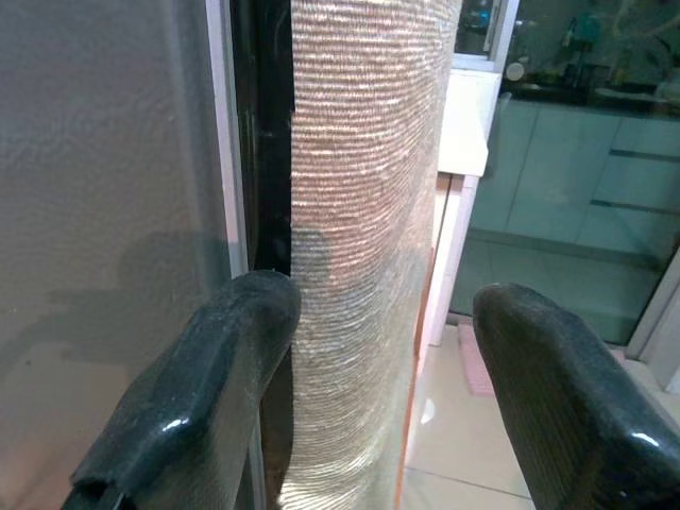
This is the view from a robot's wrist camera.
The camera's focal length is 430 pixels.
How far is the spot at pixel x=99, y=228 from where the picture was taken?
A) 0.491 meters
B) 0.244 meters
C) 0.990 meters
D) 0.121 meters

D

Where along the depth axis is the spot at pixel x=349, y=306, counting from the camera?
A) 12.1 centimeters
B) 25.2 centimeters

A

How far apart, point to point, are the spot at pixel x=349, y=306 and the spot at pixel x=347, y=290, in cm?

0.5 centimeters

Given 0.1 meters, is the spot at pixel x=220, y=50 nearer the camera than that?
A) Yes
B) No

A

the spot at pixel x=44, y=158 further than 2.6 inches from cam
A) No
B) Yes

B

